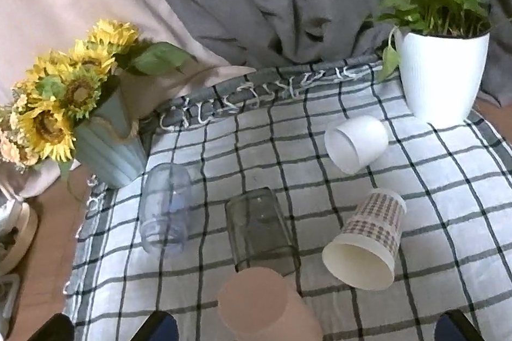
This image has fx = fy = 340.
Which way would you flick the green plant near (443, 5), right or left from the camera's view, to shrink its gap to the patterned paper cup near (353, 247)?
Answer: left
Sweeping across the image from its right edge, which of the green plant near (443, 5) or the small white cup near (356, 141) would the gripper draw level with first?
Answer: the green plant
If someone behind the camera can't find the pink cup near (266, 315), should I say check to the left or right of the small white cup near (356, 141)?
Answer: left
Suppose a detector swapped the horizontal pixel positions of the patterned paper cup near (353, 247) and the pink cup near (266, 315), with x growing rightward. Would the x-value it gives the patterned paper cup near (353, 247) be too large or too small?
Answer: too small
